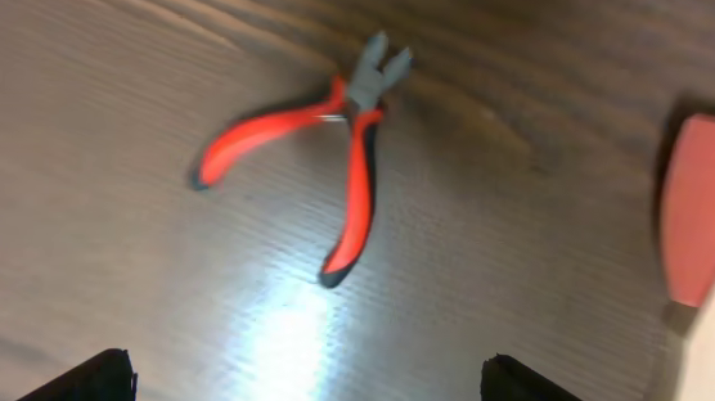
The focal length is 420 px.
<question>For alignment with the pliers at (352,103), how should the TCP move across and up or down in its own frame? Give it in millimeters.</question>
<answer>19 millimeters right; 42 millimeters up</answer>
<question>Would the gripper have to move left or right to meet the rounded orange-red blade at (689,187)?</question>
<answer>right</answer>
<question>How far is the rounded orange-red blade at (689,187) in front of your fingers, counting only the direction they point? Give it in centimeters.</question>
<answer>8.4 centimeters</answer>
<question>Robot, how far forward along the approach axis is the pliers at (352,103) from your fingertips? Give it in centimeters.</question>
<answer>11.3 centimeters</answer>
